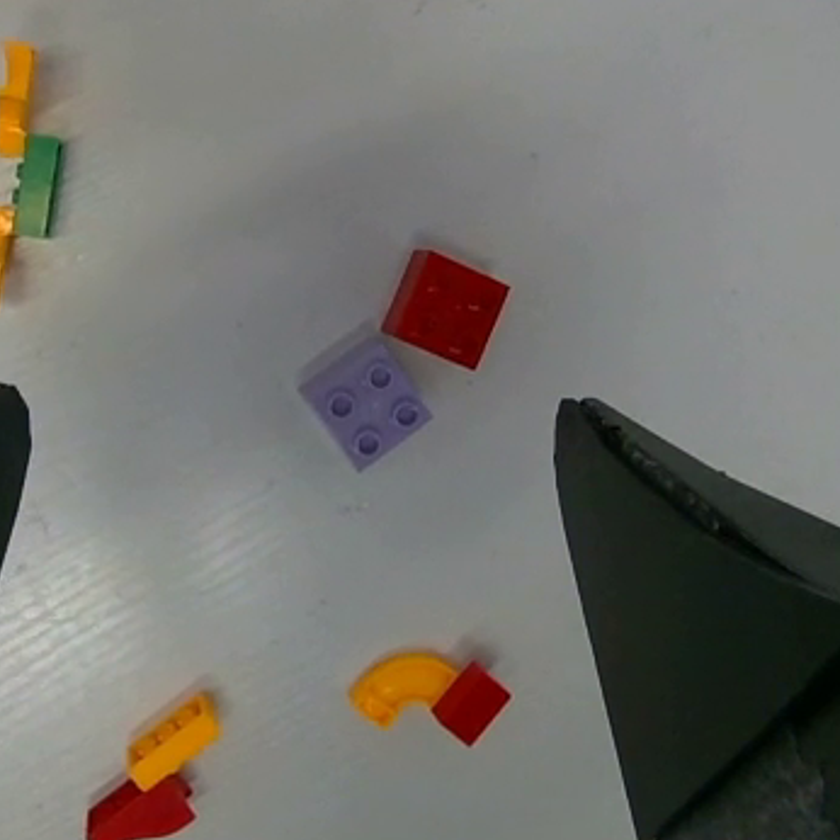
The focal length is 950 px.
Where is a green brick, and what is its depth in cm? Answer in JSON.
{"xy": [42, 161], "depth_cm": 29.3}
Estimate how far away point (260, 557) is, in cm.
33.1
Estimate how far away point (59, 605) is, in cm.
31.8
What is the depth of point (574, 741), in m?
0.361
